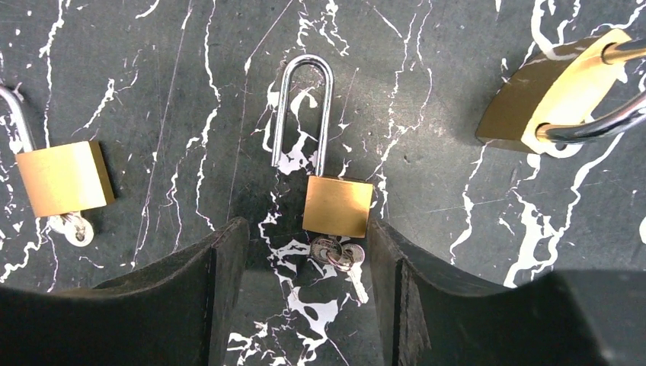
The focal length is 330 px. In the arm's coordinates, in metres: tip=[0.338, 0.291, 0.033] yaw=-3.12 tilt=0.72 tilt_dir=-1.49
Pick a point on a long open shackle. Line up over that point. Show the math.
Long open shackle: at (337, 206)
Spot straight below the gripper: (307, 222)
Gap right in the image ≈ 0.014 m
Gap up in the image ≈ 0.009 m
Image right, in the arm's axes = (cos(yaw), sin(yaw)) = (cos(-3.12), sin(-3.12)) = (-1.000, -0.022)
Image up, in the arm's axes = (-sin(yaw), cos(yaw)) = (0.022, -1.000)
Move = gap right × image right + gap up × image up = 0.014 × (-1.000, -0.022) + 0.009 × (0.022, -1.000) = (-0.014, -0.009) m
Goal = tip + move = (0.338, 0.291) + (-0.014, -0.009) = (0.324, 0.282) m
Distance to move = √((-0.014)² + (-0.009)²) = 0.017 m
Lined up before moving (within 0.02 m)? 0.017 < 0.02, so yes
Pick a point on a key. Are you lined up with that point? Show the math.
Key: at (327, 249)
Spot straight below the gripper: (307, 222)
Gap right in the image ≈ 0.010 m
Gap up in the image ≈ -0.015 m
Image right, in the arm's axes = (cos(yaw), sin(yaw)) = (cos(-3.12), sin(-3.12)) = (-1.000, -0.022)
Image up, in the arm's axes = (-sin(yaw), cos(yaw)) = (0.022, -1.000)
Move = gap right × image right + gap up × image up = 0.010 × (-1.000, -0.022) + (-0.015) × (0.022, -1.000) = (-0.010, 0.015) m
Goal = tip + move = (0.338, 0.291) + (-0.010, 0.015) = (0.328, 0.306) m
Distance to move = √((-0.010)² + 0.015²) = 0.018 m
Lined up (within 0.02 m)? 0.018 < 0.02, so yes
